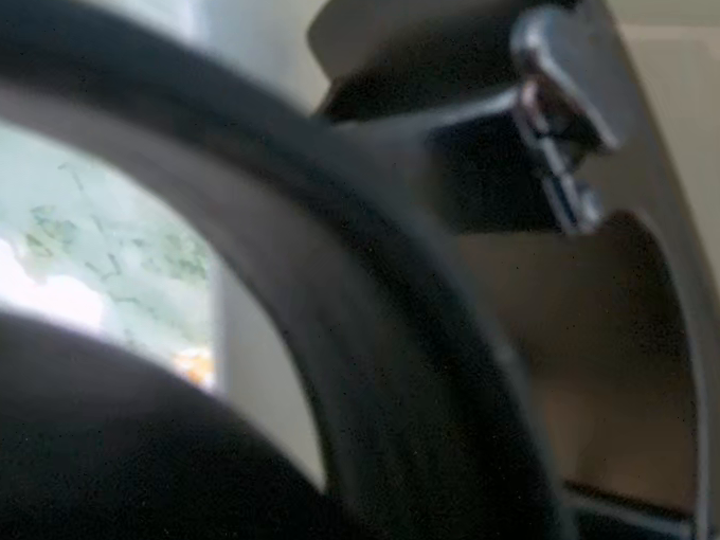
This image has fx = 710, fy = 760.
the surface at (659, 538) range from camera: 6.8 cm
the surface at (85, 236) distance to camera: 16.8 cm
the surface at (5, 294) distance to camera: 18.0 cm
closer one (the surface at (624, 520), the surface at (180, 347)): the surface at (624, 520)
estimated depth of the surface at (61, 288): 17.4 cm
the surface at (202, 318) distance from viewpoint: 16.2 cm
